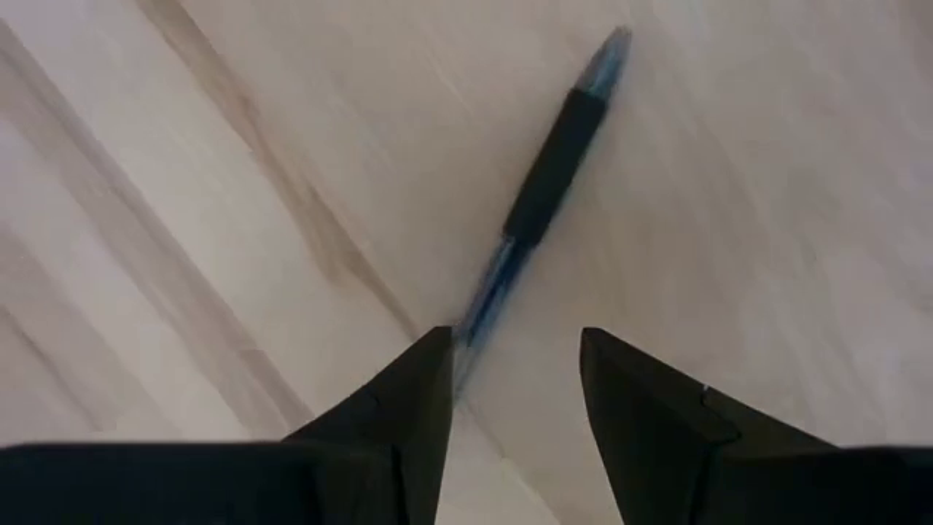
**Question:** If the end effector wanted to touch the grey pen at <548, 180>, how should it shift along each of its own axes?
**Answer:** 0.009 meters to the right, 0.034 meters up, 0.023 meters forward.

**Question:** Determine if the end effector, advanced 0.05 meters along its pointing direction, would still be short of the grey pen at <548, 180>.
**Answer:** Nope.

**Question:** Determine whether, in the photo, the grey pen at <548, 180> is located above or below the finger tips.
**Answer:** Above.

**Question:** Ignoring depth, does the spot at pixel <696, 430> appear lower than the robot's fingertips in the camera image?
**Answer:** Yep.

